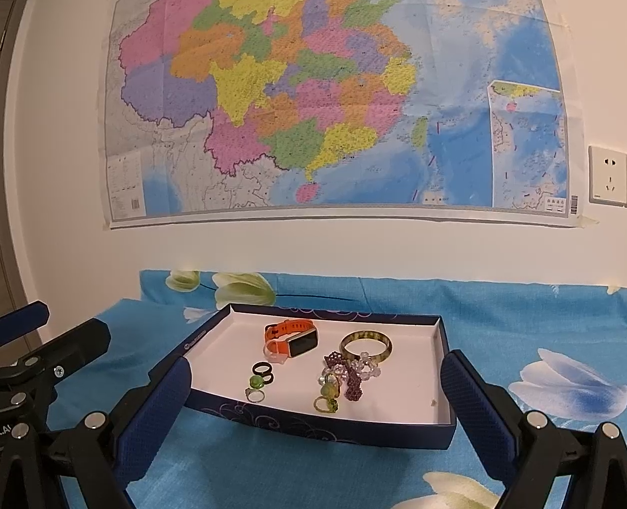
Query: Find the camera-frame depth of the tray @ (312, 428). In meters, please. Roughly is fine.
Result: 0.22 meters.
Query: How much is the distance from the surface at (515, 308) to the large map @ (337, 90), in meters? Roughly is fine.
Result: 0.41 meters.
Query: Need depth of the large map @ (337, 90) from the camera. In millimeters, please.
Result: 403 millimeters.
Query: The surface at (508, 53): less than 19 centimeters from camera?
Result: No.
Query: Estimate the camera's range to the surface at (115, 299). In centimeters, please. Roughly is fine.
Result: 68 centimeters.
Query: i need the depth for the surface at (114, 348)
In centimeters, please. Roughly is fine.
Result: 36 centimeters.
